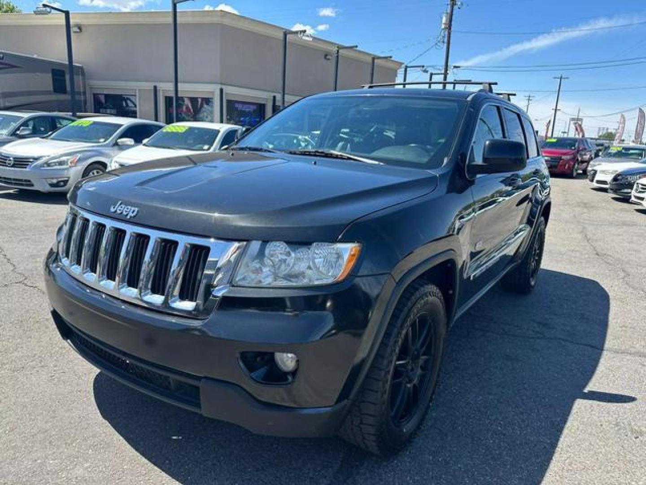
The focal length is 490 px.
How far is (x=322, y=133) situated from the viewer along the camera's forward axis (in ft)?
11.4

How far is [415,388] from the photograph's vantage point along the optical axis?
2.60 meters

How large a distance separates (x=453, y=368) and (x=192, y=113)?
26543mm

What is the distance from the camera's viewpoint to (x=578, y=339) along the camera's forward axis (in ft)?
13.4

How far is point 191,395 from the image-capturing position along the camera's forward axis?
199 cm

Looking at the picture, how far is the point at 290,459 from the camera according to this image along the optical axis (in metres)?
2.37

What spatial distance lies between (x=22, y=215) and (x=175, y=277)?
703 centimetres

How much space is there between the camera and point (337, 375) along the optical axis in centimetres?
191

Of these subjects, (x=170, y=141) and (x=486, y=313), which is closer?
(x=486, y=313)

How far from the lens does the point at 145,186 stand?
2.30 metres

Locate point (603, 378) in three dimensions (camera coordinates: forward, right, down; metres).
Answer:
(3.42, 1.97, 0.95)

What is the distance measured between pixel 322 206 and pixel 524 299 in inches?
146

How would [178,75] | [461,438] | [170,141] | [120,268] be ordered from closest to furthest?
[120,268] < [461,438] < [170,141] < [178,75]

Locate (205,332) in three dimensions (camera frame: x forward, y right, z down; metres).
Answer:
(1.85, -0.45, 0.34)

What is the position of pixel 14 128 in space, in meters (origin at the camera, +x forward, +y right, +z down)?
(11.29, -7.13, -2.63)

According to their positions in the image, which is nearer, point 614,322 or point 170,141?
point 614,322

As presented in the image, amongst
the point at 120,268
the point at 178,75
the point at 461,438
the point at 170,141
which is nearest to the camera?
the point at 120,268

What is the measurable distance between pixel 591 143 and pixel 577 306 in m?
23.1

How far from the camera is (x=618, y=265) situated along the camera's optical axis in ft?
22.3

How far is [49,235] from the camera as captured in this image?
253 inches

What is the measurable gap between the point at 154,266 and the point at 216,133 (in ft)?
27.2

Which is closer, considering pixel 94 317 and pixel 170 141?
pixel 94 317

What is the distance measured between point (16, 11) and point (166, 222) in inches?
2344
